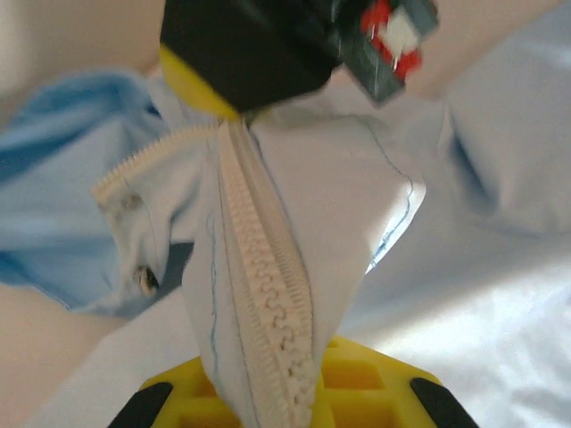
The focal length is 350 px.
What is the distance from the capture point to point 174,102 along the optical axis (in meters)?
0.262

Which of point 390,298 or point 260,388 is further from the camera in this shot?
point 390,298

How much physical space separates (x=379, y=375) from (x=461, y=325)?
0.610ft

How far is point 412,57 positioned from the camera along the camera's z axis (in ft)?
0.290

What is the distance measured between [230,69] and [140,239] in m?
0.136

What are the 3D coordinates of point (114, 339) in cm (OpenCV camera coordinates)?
(-12.1, 8.9, 24.7)

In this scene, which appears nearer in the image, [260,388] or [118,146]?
[260,388]

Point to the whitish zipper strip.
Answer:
[263,268]

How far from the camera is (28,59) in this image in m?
0.292

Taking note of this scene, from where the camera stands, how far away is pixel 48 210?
25.8 centimetres

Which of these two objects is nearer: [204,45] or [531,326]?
[204,45]

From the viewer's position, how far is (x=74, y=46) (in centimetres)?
31.1

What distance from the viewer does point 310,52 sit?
0.108 meters

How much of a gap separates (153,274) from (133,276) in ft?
0.046

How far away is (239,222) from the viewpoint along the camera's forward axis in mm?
85

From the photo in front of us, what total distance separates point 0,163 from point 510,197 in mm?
390

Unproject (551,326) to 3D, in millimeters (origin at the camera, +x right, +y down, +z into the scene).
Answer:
(175, 74, 228)

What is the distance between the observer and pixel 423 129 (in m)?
0.280
